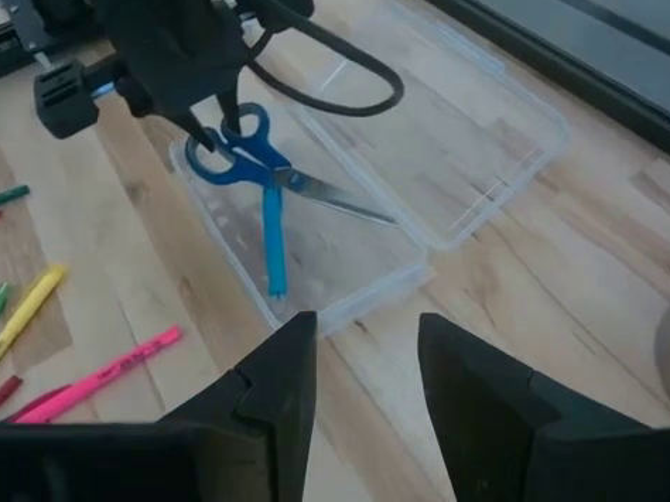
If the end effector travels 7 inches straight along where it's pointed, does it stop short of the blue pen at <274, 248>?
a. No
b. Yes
b
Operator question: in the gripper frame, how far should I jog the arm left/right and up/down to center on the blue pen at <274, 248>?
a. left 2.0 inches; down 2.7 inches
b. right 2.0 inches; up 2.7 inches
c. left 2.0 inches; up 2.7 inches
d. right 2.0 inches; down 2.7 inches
a
